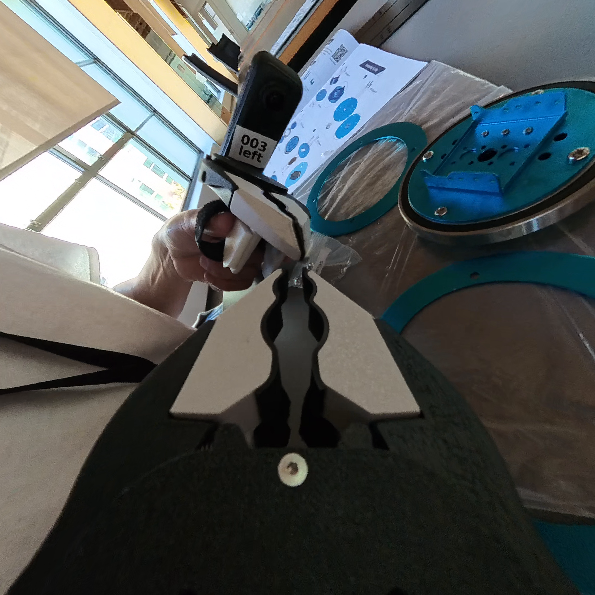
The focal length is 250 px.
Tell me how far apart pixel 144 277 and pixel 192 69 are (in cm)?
574.5

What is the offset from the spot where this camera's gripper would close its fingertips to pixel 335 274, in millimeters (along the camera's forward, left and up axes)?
(44, -31, 3)

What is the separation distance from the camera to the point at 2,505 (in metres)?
0.13

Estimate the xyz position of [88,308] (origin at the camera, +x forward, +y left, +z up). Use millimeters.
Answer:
(218, 182, -10)

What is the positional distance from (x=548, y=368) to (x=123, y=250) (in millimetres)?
2630

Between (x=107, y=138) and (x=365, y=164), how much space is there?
3676 millimetres

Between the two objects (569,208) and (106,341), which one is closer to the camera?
(569,208)

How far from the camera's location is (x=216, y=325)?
0.09m

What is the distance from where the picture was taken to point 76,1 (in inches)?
120.28

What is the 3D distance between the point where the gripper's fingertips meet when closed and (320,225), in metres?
0.10

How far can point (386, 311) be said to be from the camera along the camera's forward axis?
0.15 metres

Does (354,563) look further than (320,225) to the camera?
No

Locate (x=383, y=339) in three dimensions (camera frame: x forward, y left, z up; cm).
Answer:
(8.6, -3.0, -1.4)

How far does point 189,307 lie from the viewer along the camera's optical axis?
2.11 m

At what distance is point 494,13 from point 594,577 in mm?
352

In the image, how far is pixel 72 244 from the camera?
267 mm

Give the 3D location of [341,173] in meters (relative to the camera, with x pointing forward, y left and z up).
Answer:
(0.255, -0.045, 0.127)

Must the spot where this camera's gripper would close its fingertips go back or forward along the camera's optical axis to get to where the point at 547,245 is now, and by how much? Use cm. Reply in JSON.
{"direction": "back", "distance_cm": 4.0}

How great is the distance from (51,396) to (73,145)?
3250mm

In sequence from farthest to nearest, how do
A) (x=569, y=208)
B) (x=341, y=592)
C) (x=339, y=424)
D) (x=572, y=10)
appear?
(x=572, y=10)
(x=569, y=208)
(x=339, y=424)
(x=341, y=592)

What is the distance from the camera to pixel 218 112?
4.32m

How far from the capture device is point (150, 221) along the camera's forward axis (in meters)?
2.58

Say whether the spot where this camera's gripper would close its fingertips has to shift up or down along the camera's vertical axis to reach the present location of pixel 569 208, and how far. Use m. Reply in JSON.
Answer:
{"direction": "up", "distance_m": 0.021}

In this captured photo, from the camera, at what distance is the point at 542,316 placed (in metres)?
0.10

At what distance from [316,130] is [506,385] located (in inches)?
14.56

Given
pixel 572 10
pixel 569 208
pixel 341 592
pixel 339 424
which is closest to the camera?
pixel 341 592
